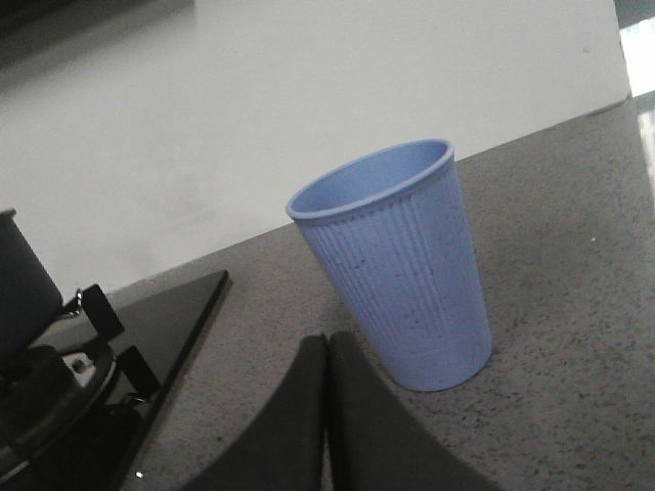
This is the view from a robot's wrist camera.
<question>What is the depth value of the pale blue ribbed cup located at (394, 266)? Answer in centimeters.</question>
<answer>about 20.5 cm</answer>
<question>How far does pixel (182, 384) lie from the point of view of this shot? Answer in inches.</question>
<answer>about 13.6 in</answer>
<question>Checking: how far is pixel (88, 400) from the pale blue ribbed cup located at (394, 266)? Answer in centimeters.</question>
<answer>about 26.9 cm</answer>
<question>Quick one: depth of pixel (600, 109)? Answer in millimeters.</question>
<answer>about 517 mm</answer>
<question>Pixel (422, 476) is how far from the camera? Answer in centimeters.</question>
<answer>about 6.2 cm</answer>
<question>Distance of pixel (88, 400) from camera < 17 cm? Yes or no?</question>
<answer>no</answer>
